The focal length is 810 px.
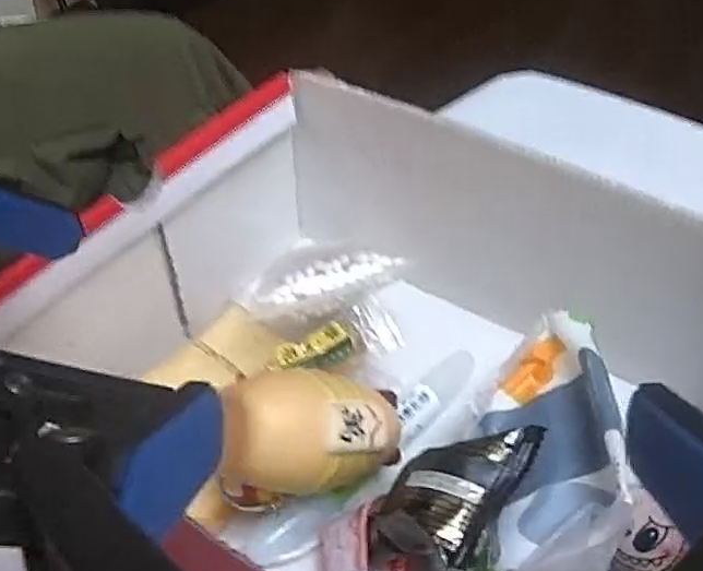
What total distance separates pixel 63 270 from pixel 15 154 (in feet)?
1.106

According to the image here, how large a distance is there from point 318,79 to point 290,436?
193 mm

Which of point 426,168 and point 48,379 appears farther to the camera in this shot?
point 426,168

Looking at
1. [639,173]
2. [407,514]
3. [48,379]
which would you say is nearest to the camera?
[48,379]

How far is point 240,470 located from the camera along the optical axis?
0.964 ft

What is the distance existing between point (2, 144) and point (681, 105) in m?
1.702

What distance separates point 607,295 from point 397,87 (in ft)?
5.493

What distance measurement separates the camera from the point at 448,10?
2.260 m

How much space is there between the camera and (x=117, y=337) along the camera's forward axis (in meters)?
0.378

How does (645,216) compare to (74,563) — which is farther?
(645,216)

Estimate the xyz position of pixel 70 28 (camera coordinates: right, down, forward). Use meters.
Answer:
(-0.241, -0.210, 0.634)

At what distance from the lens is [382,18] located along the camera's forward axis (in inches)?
88.31

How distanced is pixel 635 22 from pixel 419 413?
214.9 cm

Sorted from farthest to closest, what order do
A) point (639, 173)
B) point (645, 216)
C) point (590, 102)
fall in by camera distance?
point (590, 102) → point (639, 173) → point (645, 216)

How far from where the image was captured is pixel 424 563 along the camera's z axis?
30.7 cm

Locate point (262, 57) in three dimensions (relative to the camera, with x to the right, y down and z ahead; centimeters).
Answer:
(-24.5, -60.5, 211.3)

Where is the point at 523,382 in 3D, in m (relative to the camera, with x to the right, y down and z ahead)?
(0.070, 0.040, 0.327)

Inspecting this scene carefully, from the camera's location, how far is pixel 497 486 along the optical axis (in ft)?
0.865

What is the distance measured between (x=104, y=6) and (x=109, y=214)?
2.089 meters

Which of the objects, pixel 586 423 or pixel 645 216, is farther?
pixel 645 216

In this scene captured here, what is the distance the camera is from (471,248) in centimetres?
40.5

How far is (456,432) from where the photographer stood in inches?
14.77

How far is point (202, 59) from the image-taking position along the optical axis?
687 millimetres
